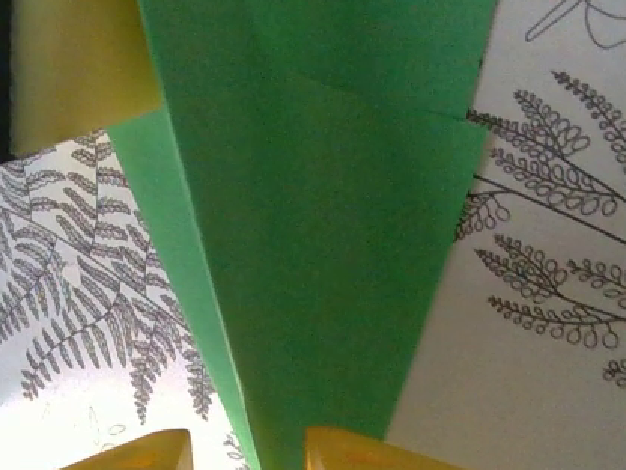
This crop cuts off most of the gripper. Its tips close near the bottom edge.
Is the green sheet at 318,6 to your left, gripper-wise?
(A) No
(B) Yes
A
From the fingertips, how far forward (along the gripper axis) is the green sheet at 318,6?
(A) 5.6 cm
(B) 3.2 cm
B
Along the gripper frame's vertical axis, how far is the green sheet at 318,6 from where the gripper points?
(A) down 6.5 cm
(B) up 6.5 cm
B
